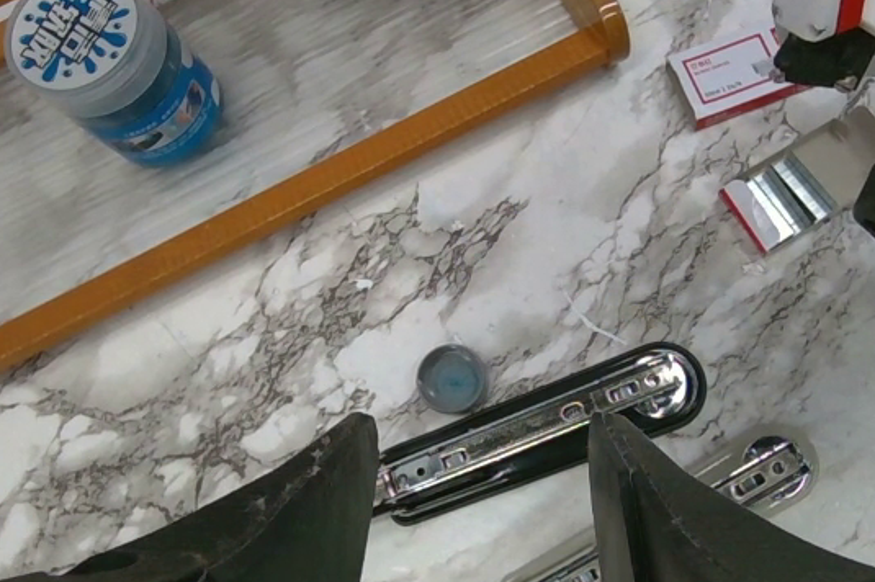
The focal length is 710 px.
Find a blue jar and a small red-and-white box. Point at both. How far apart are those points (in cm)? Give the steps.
Blue jar: at (97, 53), depth ≈ 29.9 cm
Small red-and-white box: at (728, 87), depth ≈ 35.2 cm
Difference across the image ≈ 28.4 cm
Depth difference = 35.2 - 29.9 = 5.3 cm
Straight-line distance = √(difference across the image² + depth difference²) = √(28.4² + 5.3²) = 28.9 cm
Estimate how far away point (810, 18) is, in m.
0.188
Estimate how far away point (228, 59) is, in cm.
39.3
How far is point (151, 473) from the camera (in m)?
0.347
